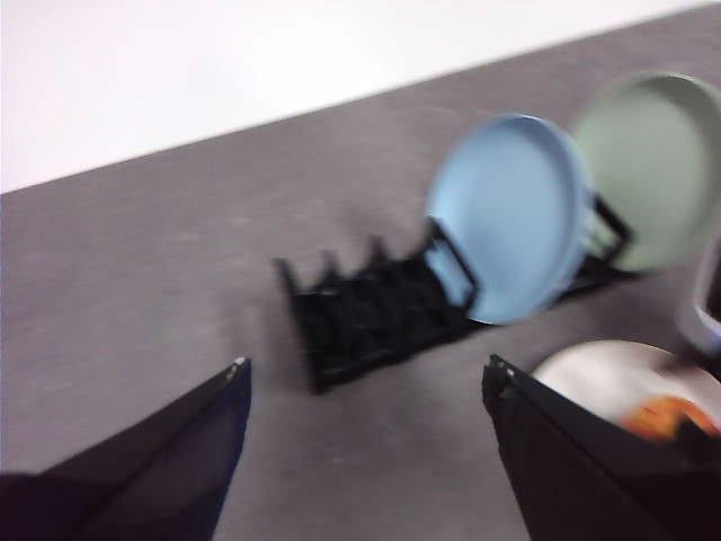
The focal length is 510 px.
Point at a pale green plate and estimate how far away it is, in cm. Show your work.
Pixel: (648, 163)
Edges: (635, 79), (687, 248)
Size in the image = √((687 - 635)² + (248 - 79)²) = 177 px
Actual size ≈ 18.0 cm
Distance from the camera = focal length × actual size / size in the image = 510 × 18.0 / 177 = 51.9 cm
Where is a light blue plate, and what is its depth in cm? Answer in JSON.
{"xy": [507, 220], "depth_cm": 51.4}
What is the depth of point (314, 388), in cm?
49.6
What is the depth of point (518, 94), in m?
0.810
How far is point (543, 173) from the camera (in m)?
0.477
